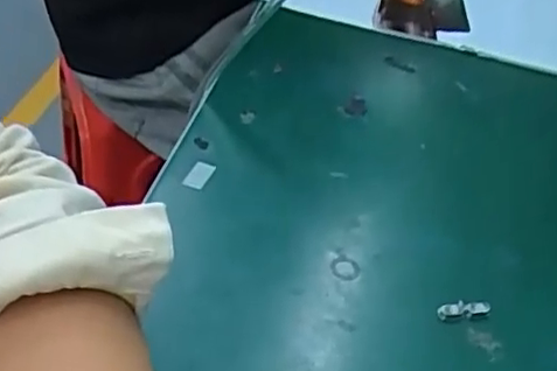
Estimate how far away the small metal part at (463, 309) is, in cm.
35.3
